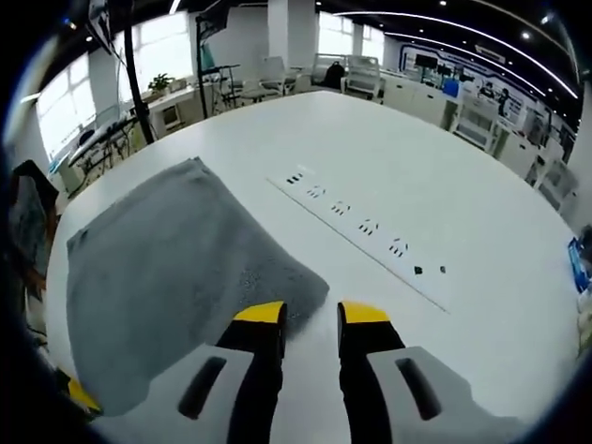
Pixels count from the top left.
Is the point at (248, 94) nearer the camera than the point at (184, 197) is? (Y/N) N
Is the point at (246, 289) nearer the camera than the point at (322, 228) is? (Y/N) Y
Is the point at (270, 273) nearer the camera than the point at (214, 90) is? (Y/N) Y
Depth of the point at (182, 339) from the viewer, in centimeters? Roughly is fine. 13cm
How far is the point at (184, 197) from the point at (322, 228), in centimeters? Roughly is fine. 21cm
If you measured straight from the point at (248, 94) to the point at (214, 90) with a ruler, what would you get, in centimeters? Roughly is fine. 86cm
